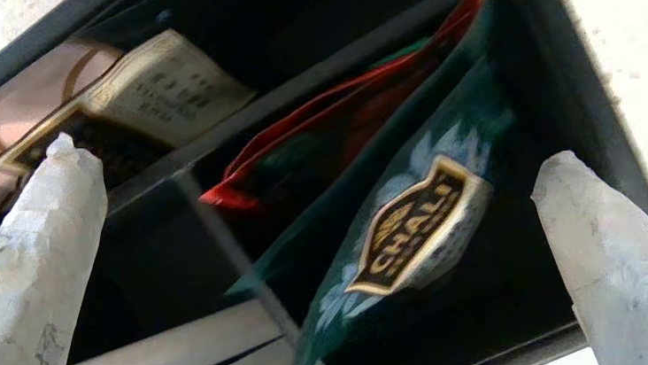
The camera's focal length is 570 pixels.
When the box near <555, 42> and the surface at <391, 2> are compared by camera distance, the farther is the surface at <391, 2>.
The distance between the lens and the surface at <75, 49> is 14.1 centimetres.
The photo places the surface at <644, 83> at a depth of 18.3 centimetres.
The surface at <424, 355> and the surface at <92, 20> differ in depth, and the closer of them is the surface at <92, 20>.
